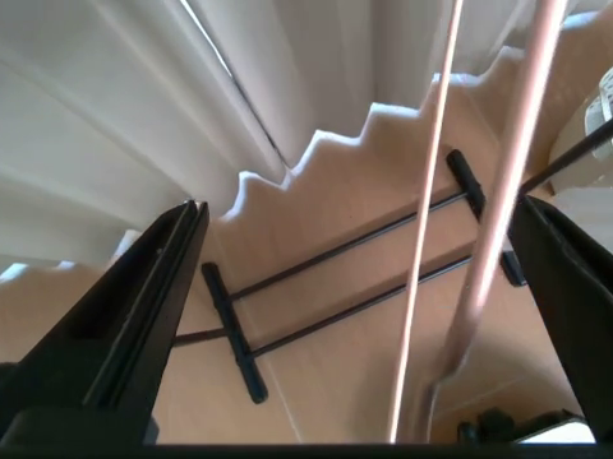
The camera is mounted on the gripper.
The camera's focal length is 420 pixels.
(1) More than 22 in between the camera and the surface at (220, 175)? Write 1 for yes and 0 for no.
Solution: 1
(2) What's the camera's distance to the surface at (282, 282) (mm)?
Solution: 1177 mm.
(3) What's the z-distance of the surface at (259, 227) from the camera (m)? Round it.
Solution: 1.22 m.
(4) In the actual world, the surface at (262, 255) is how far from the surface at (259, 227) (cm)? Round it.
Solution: 8 cm.
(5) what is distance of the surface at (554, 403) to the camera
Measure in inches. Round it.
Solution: 40 in.
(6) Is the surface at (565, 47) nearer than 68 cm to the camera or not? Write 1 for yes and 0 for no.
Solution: 0
